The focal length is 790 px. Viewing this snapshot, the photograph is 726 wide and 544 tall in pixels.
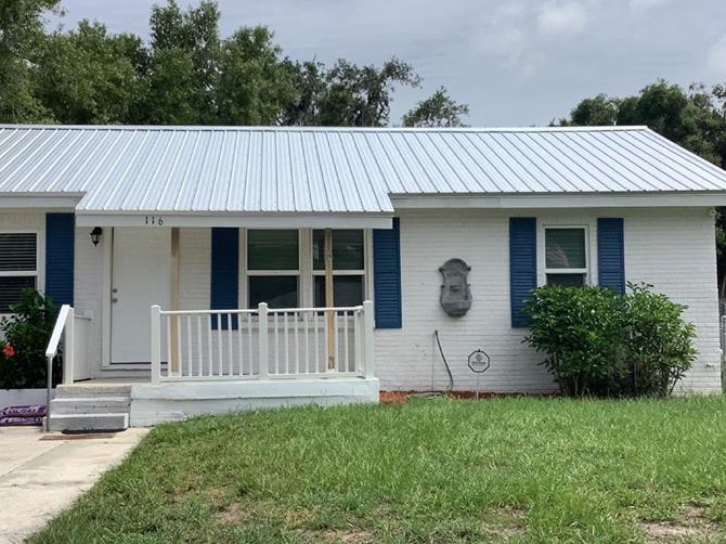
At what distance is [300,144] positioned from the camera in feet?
44.6

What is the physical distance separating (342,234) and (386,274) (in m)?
0.87

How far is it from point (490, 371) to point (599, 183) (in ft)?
10.4

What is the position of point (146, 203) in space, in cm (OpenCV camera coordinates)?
(-284, -91, 1024)

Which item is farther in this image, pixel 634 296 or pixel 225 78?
pixel 225 78

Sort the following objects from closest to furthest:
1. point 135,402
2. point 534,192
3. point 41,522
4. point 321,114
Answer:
point 41,522
point 135,402
point 534,192
point 321,114

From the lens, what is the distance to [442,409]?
886 centimetres

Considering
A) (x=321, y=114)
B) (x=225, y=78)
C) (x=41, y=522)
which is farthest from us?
(x=321, y=114)

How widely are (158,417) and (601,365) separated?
5693mm

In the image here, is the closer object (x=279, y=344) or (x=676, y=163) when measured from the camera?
(x=279, y=344)

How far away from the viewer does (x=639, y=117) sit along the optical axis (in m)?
31.9

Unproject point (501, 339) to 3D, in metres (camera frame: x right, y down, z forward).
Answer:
(2.00, 0.98, 11.64)

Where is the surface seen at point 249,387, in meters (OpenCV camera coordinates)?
(-1.39, 1.41, 9.67)

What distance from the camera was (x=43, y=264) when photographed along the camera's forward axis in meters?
11.0

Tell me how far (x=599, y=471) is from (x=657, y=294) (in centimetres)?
642

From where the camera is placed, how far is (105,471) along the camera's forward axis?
6.74m

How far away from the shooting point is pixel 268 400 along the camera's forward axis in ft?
31.8

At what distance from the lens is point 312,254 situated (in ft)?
37.7

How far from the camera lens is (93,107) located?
21409 millimetres

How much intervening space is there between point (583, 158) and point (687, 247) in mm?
2191

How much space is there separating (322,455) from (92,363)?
18.8 feet

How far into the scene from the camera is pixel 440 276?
38.1ft

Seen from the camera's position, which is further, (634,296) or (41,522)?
(634,296)
